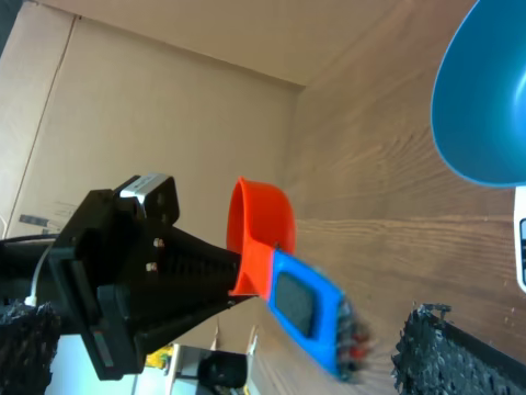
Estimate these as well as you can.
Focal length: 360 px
the blue bowl at (510, 93) distance along gripper axis ... 239 mm
the blue bowl at (510, 93) left or right of hand ... right
